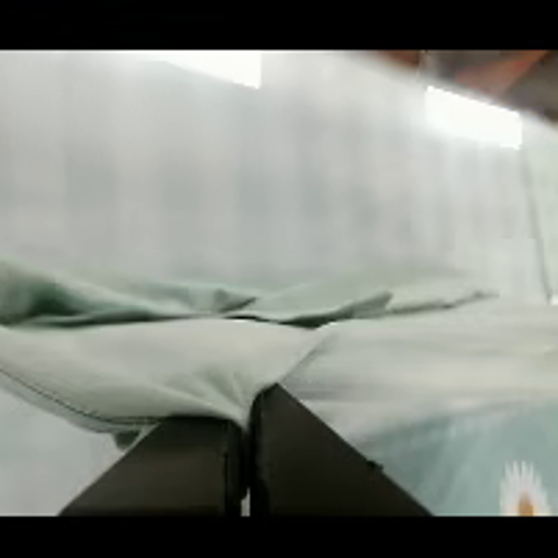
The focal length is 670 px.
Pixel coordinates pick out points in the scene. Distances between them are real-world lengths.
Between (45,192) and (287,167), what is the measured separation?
9.30 inches

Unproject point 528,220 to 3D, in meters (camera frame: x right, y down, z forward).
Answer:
(0.338, -0.079, 0.916)

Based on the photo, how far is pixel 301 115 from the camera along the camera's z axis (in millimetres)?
633

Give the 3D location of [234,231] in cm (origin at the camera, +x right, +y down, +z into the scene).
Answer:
(-3.7, -4.0, 56.0)

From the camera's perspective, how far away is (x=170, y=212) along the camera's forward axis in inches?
20.32

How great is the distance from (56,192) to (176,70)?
0.153 m

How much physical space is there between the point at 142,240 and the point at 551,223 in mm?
674

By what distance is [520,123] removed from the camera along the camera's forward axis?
966 millimetres

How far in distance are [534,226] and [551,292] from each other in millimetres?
93

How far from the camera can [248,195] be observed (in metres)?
0.576

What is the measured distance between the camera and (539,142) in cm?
99.7

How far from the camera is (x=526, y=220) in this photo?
0.912 meters

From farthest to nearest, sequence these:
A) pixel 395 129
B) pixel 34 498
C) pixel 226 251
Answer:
pixel 395 129 > pixel 226 251 > pixel 34 498

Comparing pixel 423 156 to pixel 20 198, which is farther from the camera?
pixel 423 156

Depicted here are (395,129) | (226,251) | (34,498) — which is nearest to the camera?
(34,498)

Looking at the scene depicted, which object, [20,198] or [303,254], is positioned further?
[303,254]

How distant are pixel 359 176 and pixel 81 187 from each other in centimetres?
30.7

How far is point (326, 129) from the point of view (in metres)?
0.653

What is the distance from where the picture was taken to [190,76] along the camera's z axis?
544 mm

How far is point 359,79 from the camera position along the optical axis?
0.722m

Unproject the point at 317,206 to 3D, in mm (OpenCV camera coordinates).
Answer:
(37, -68, 633)

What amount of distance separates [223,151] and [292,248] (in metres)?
0.107

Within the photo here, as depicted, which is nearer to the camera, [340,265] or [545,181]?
[340,265]
